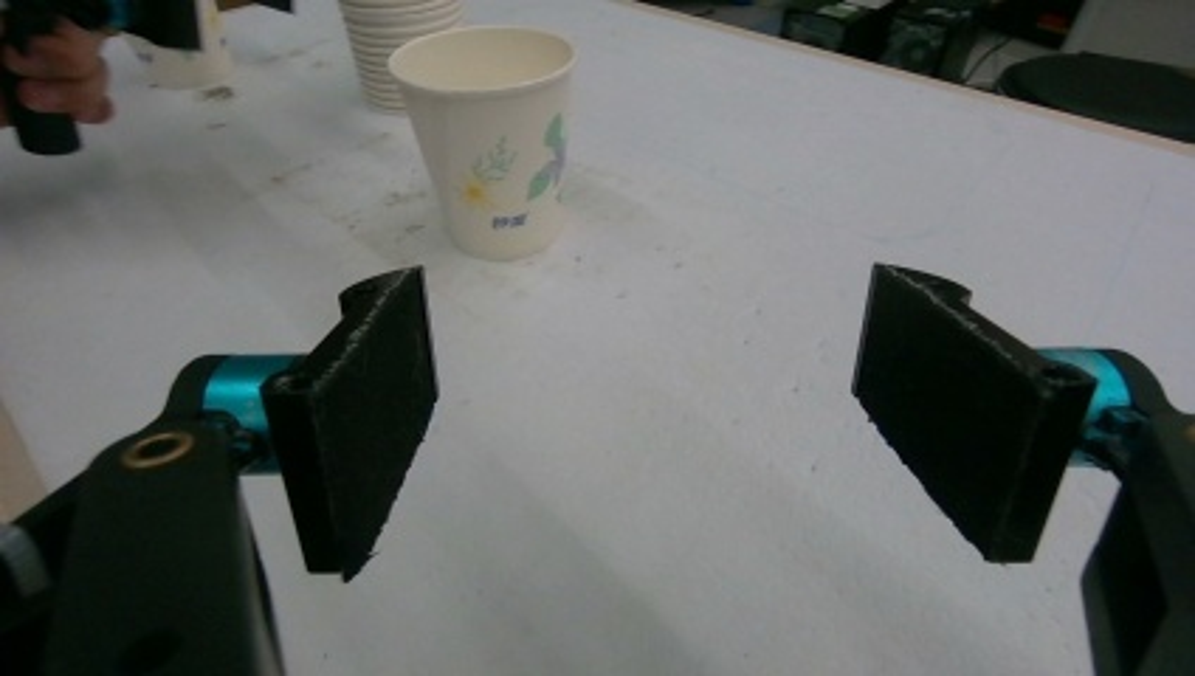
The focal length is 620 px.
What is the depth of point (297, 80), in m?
0.430
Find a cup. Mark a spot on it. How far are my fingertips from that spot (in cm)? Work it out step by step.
Where the fingertips would meet: at (645, 373), depth ~ 11.2 cm
Cup: at (500, 195), depth ~ 25.1 cm
Forward = object depth - fingertip depth = 25.1 - 11.2 = 13.9 cm
Right of the fingertips ~ -4.8 cm
Down from the fingertips ~ -6.4 cm
Distance = sqrt(forward**2 + right**2 + down**2) = sqrt(13.9**2 + (-4.8)**2 + (-6.4)**2) = 16.0 cm
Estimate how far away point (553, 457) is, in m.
0.198
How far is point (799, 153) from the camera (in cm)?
34.5
